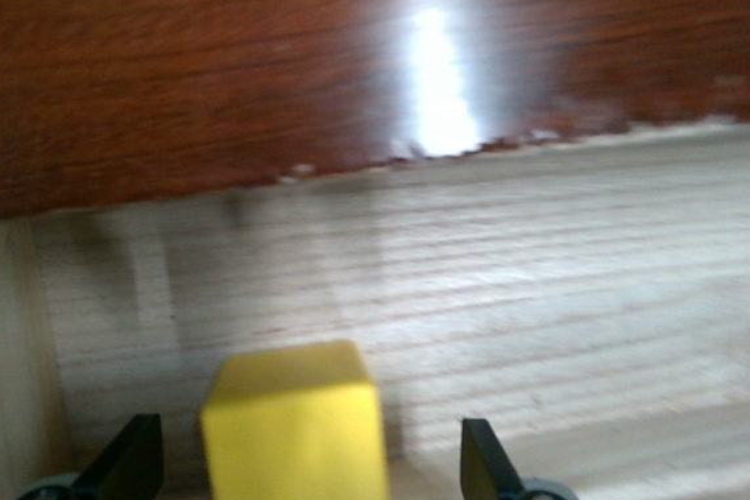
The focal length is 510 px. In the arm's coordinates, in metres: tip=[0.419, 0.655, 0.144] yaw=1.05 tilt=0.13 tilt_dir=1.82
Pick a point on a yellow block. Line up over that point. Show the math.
Yellow block: at (291, 414)
Spot straight below the gripper: (316, 430)
Error right in the picture ≈ -0.008 m
Error up in the picture ≈ 0.012 m
Picture right, in the arm's axes = (cos(yaw), sin(yaw)) = (cos(1.05), sin(1.05)) = (0.498, 0.867)
Picture up, in the arm's axes = (-sin(yaw), cos(yaw)) = (-0.867, 0.498)
Move = error right × picture right + error up × picture up = -0.008 × (0.498, 0.867) + 0.012 × (-0.867, 0.498) = (-0.014, -0.001) m
Goal = tip + move = (0.419, 0.655) + (-0.014, -0.001) = (0.405, 0.654) m
Length of the move = √((-0.014)² + (-0.001)²) = 0.014 m
Already lined up (within 0.02 m)? 0.014 < 0.02, so yes
